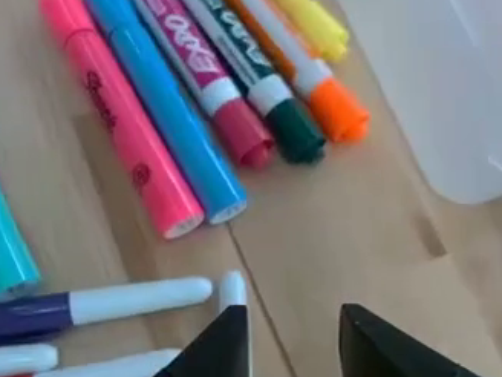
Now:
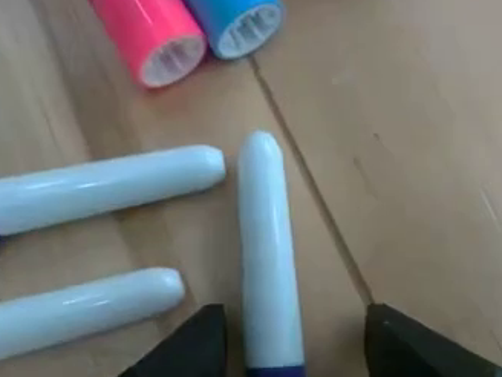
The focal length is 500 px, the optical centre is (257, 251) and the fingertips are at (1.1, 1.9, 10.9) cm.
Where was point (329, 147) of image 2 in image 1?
[272, 280]
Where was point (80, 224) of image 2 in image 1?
[120, 321]
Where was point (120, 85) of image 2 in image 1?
[148, 237]
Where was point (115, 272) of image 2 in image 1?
[142, 350]
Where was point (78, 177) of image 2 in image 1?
[125, 291]
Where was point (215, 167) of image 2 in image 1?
[206, 290]
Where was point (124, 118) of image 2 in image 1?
[149, 257]
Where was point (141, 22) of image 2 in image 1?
[170, 207]
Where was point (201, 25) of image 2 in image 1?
[203, 207]
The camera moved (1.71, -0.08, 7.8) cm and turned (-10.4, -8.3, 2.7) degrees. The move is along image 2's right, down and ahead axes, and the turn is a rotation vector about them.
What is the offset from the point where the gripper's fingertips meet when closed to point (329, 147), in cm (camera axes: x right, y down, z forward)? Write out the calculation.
In image 1: (272, 280)
Lens distortion: small
With the camera's turn undone = (272, 280) rotated by (10.4, 8.3, -2.7) degrees = (345, 186)
Disparity in y = 186 - 147 = 39 px
Pixels from centre = 186 - 251 = -65 px
Depth = (focal length * move down - pixels from centre * move ahead) / disparity = (500 * (-0.08) - (-65) * 7.8) / 39 = (-40 - (-507)) / 39 = 467 / 39 = 12.0 cm
Right of the camera = (x - centre x) * depth / focal length = (329 - 257) * 12.0 / 500 = 1.7 cm
Down from the camera = (y - centre y) * depth / focal length = (147 - 251) * 12.0 / 500 = -2.5 cm
Offset = (right, down, depth) - fingertips = (1.7, -2.5, 12.0) - (1.1, 1.9, 10.9) = (0.6, -4.4, 1.1) cm
Between the fingers? no
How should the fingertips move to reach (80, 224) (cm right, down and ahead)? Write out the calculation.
In image 1: (120, 321)
Lens distortion: small
With the camera's turn undone = (120, 321) rotated by (10.4, 8.3, -2.7) degrees = (198, 233)
Disparity in x = 198 - 80 = 118 px
Pixels from centre = 198 - 257 = -59 px
Depth = (focal length * move right - pixels from centre * move ahead) / disparity = (500 * 1.71 - (-59) * 7.8) / 118 = (855 - (-460.2)) / 118 = 1315.2 / 118 = 11.1 cm
Right of the camera = (x - centre x) * depth / focal length = (80 - 257) * 11.1 / 500 = -3.9 cm
Down from the camera = (y - centre y) * depth / focal length = (224 - 251) * 11.1 / 500 = -0.6 cm
Offset = (right, down, depth) - fingertips = (-3.9, -0.6, 11.1) - (1.1, 1.9, 10.9) = (-5.0, -2.5, 0.2) cm
Between the fingers? no
